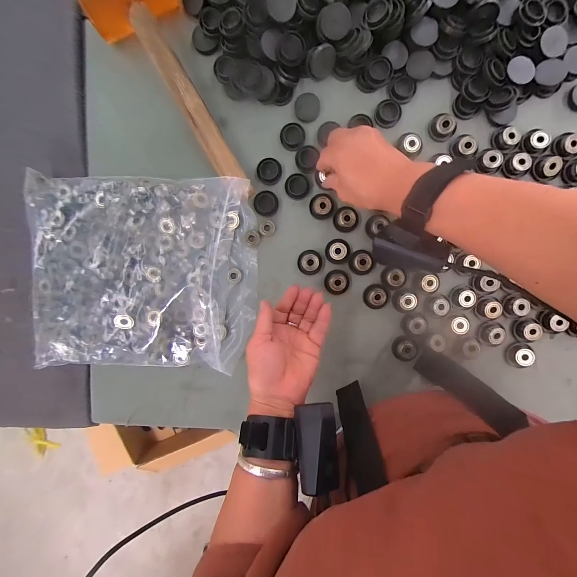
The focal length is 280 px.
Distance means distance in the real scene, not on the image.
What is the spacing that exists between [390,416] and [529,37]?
0.460 meters

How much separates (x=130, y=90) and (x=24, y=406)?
0.474 metres

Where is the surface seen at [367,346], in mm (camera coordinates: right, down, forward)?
(104, 78, 368)

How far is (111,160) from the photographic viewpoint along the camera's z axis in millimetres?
382

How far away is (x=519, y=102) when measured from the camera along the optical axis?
34.5 centimetres

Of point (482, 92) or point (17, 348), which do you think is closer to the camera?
point (482, 92)

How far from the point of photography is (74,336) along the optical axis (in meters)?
0.326

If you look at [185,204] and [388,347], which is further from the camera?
[388,347]

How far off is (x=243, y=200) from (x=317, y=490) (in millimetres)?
300

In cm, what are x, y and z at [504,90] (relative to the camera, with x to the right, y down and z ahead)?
(25.6, -23.5, 32.9)

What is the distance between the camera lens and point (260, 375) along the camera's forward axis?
27.4 cm

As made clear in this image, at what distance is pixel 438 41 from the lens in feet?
1.086

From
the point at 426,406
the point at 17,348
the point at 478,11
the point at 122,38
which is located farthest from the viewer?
the point at 17,348

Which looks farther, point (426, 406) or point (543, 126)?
point (543, 126)

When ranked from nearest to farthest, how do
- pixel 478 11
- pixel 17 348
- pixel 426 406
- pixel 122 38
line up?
pixel 426 406 → pixel 478 11 → pixel 122 38 → pixel 17 348

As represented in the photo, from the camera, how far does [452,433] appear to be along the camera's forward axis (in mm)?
239

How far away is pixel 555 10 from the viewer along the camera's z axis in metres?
0.327

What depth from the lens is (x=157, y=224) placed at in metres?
0.337

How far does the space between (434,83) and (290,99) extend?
185 mm

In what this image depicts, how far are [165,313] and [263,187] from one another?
0.203 m

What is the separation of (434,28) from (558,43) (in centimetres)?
14.5

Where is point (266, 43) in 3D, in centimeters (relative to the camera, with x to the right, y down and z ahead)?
(-2.6, -29.3, 33.1)

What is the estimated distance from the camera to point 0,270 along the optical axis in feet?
1.137
